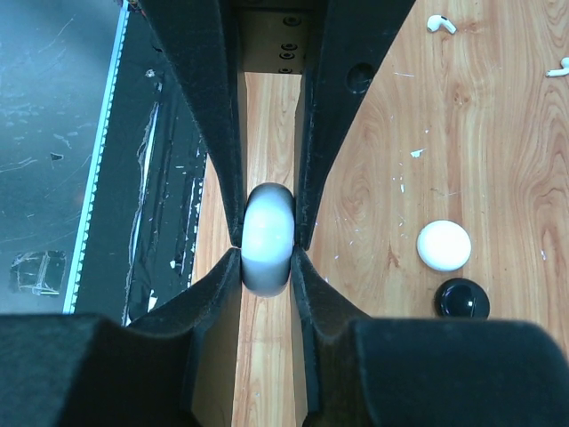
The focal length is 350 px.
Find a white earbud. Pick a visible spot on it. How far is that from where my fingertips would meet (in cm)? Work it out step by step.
Where the fingertips would meet: at (266, 256), depth ≈ 14.9 cm
White earbud: at (436, 21), depth ≈ 38.7 cm
Forward = object depth - fingertip depth = 38.7 - 14.9 = 23.8 cm
Right of the fingertips ≈ 18.1 cm
Down from the fingertips ≈ -23.4 cm
Straight-line distance = √(forward² + right² + down²) = √(23.8² + 18.1² + (-23.4)²) = 38.0 cm
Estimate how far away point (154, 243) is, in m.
0.36
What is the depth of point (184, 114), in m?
0.39
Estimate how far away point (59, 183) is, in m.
0.38
